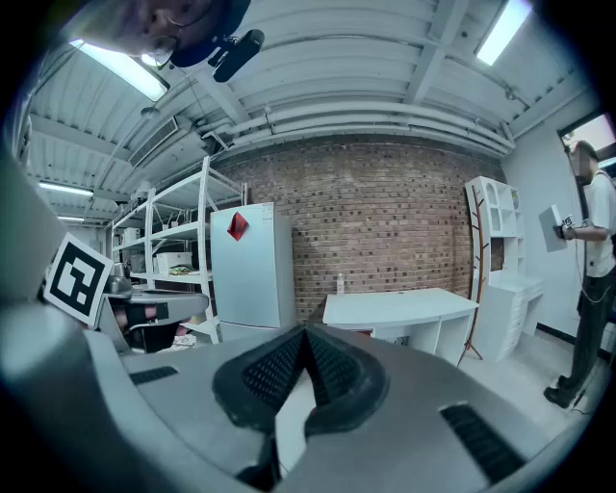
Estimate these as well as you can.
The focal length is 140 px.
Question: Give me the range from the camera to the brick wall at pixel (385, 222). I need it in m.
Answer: 1.32

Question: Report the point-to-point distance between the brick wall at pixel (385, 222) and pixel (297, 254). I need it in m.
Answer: 0.93

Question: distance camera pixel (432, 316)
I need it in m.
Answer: 0.72

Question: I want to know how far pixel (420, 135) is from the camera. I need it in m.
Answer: 1.20

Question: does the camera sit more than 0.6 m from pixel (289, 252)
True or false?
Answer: true

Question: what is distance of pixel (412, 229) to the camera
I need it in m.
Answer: 1.28

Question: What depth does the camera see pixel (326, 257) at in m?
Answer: 1.41

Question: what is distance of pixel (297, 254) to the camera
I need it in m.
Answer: 1.45

